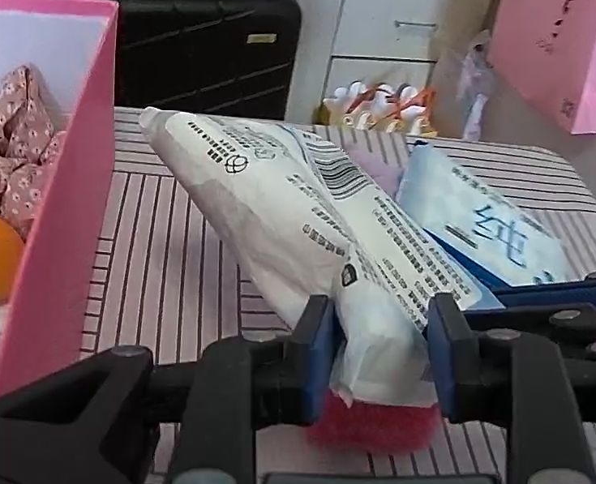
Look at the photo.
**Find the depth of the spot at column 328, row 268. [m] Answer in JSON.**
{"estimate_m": 0.168}

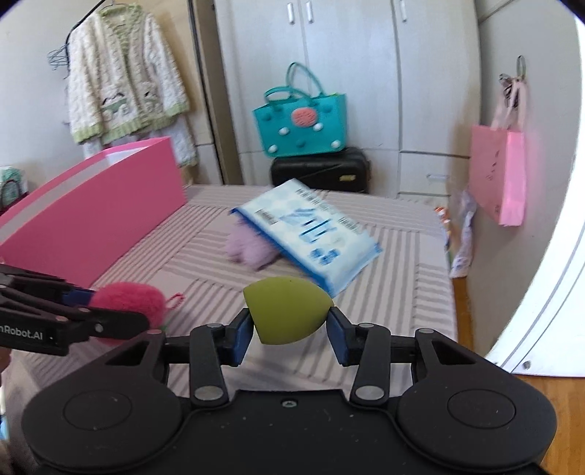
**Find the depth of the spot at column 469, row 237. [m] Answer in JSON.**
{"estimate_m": 0.934}

